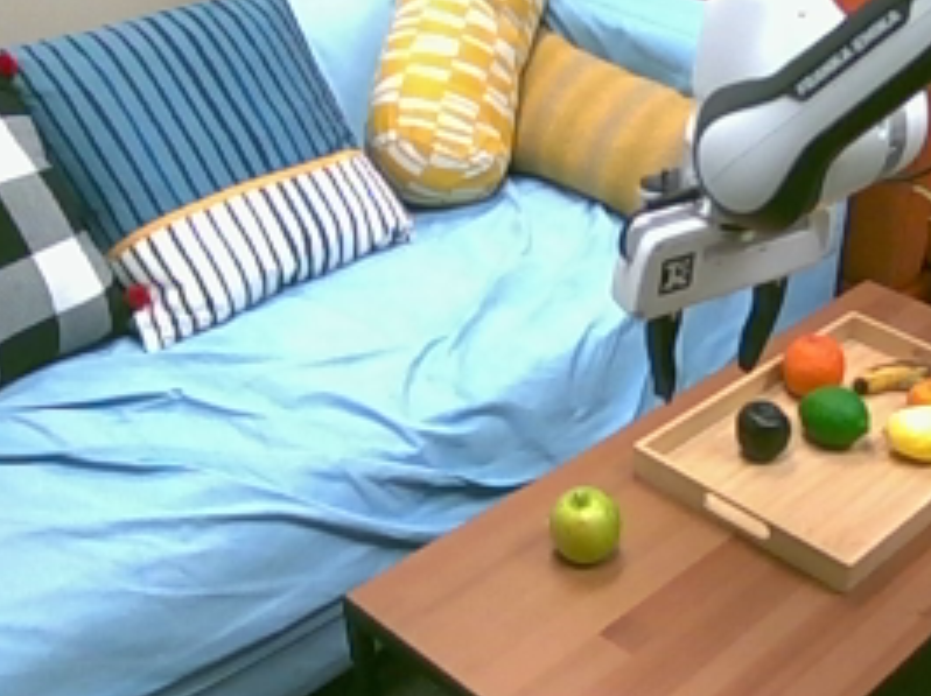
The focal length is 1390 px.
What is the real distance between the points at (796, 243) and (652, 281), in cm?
14.4
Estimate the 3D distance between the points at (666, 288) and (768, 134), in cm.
21.3
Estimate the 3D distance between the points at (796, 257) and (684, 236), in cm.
13.1
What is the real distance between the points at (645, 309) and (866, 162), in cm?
21.4
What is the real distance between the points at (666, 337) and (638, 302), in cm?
6.2
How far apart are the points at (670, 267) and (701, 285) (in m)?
0.04
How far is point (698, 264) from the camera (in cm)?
106.5
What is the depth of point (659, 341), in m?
1.12
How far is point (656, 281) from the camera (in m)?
1.05
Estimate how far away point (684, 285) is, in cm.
106.8
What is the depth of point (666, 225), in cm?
102.8
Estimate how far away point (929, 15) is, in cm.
78.4
